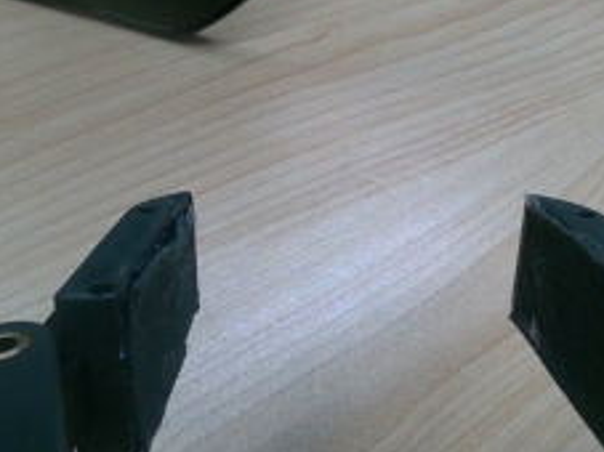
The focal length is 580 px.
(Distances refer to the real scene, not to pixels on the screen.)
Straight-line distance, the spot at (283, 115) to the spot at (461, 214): 2.7 inches.
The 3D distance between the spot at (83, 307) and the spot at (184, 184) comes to 4.4 inches.
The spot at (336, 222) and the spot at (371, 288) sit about 1.0 inches from each other.
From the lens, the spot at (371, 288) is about 6.3 inches away.
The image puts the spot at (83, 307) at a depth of 2.7 inches.
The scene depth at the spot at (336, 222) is 6.8 inches.
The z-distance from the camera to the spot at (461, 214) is 7.1 inches.
